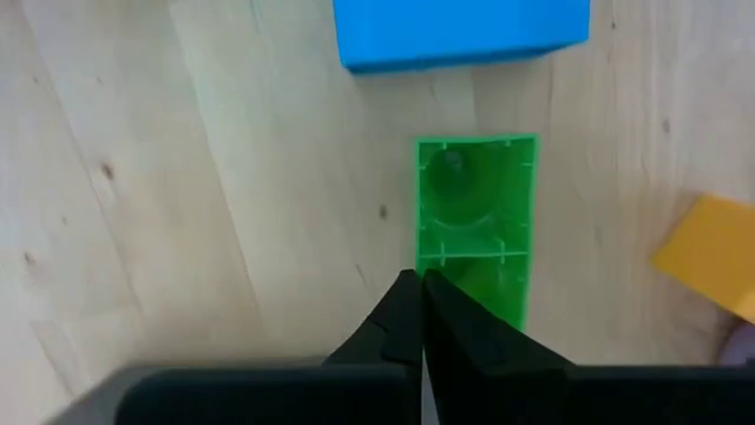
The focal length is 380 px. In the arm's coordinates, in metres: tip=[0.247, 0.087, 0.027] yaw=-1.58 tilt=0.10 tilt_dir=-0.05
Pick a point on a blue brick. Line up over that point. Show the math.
Blue brick: at (460, 30)
Spot straight below the gripper: (407, 244)
Offset right in the picture ≈ 0.010 m
Offset up in the picture ≈ 0.067 m
Picture right, in the arm's axes = (cos(yaw), sin(yaw)) = (cos(-1.58), sin(-1.58)) = (-0.009, -1.000)
Picture up, in the arm's axes = (-sin(yaw), cos(yaw)) = (1.000, -0.009)
Move = offset right × picture right + offset up × picture up = 0.010 × (-0.009, -1.000) + 0.067 × (1.000, -0.009) = (0.067, -0.011) m
Goal = tip + move = (0.247, 0.087) + (0.067, -0.011) = (0.314, 0.076) m
Distance to move = √(0.067² + (-0.011)²) = 0.068 m
Already lined up (within 0.02 m)? 0.068 ≥ 0.02, so no
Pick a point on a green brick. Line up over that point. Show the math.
Green brick: at (478, 213)
Spot straight below the gripper: (407, 244)
Offset right in the picture ≈ 0.020 m
Offset up in the picture ≈ 0.018 m
Picture right, in the arm's axes = (cos(yaw), sin(yaw)) = (cos(-1.58), sin(-1.58)) = (-0.009, -1.000)
Picture up, in the arm's axes = (-sin(yaw), cos(yaw)) = (1.000, -0.009)
Move = offset right × picture right + offset up × picture up = 0.020 × (-0.009, -1.000) + 0.018 × (1.000, -0.009) = (0.018, -0.020) m
Goal = tip + move = (0.247, 0.087) + (0.018, -0.020) = (0.265, 0.067) m
Distance to move = √(0.018² + (-0.020)²) = 0.027 m
Already lined up (within 0.02 m)? 0.027 ≥ 0.02, so no
